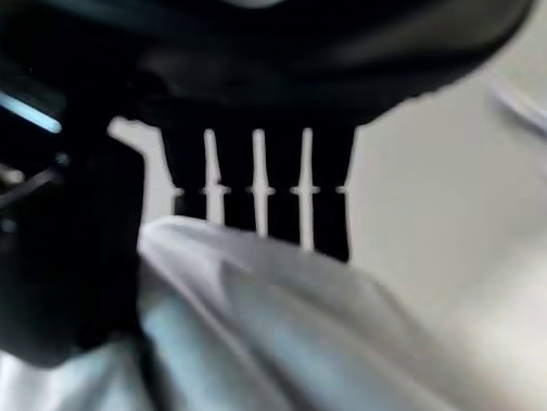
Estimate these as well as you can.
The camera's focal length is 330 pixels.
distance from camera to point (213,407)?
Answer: 6.4 centimeters
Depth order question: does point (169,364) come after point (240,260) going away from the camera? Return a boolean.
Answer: false
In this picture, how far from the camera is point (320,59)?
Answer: 5.3 centimeters
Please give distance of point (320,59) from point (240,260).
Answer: 5.5 centimeters
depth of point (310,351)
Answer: 7.4 centimeters
